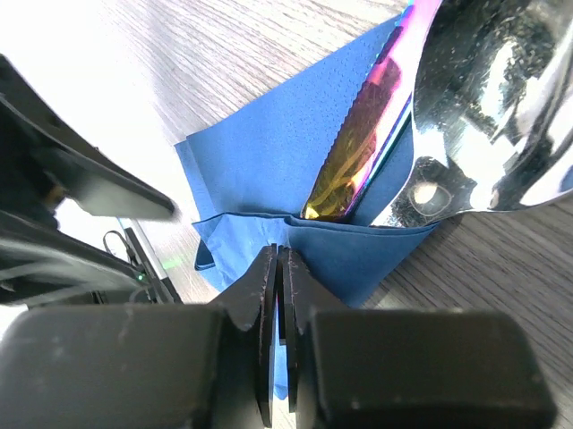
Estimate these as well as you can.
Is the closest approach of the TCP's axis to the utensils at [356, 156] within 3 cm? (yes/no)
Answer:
No
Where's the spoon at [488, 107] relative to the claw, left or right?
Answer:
right
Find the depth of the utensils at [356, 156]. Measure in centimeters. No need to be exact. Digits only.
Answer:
11
